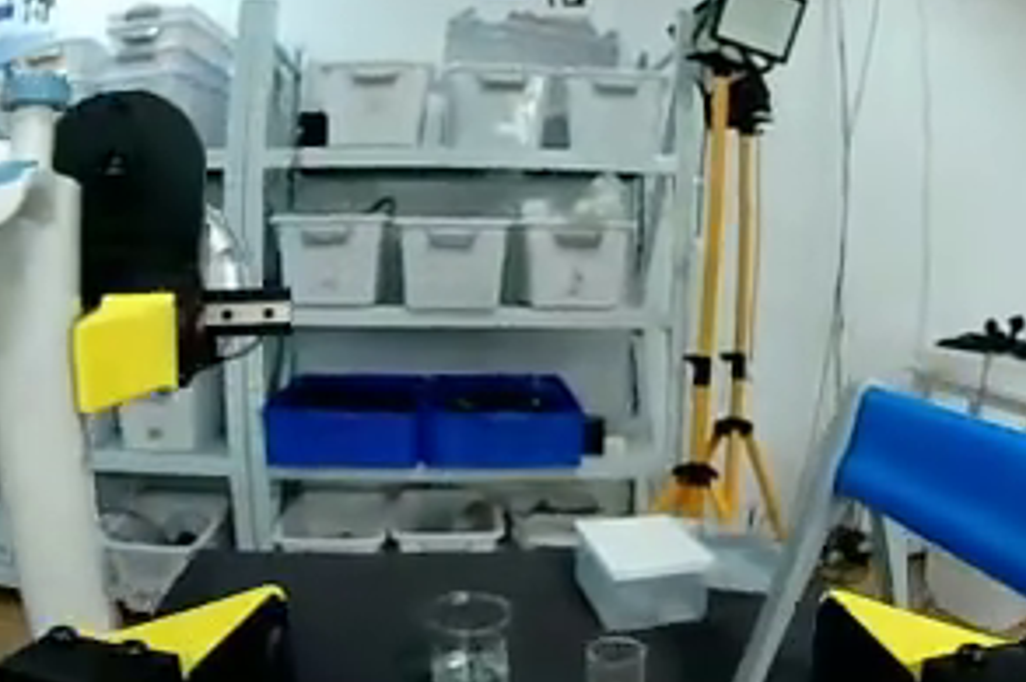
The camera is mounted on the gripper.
With the gripper opened to 30cm, will the white box @ (453,257) fit between the fingers?
Answer: Yes.
